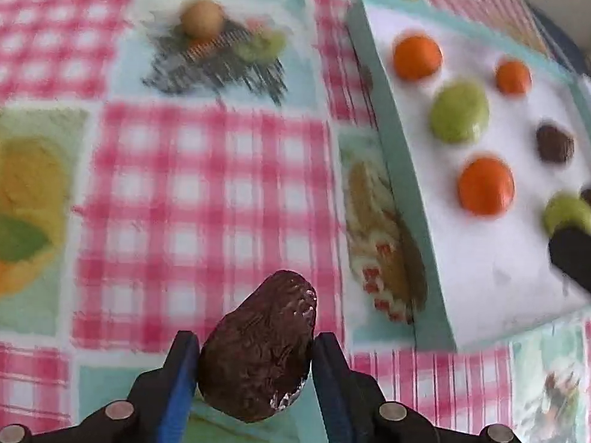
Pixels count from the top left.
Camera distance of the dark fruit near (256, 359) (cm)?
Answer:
10.6 centimeters
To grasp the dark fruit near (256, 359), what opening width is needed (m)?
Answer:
0.033 meters
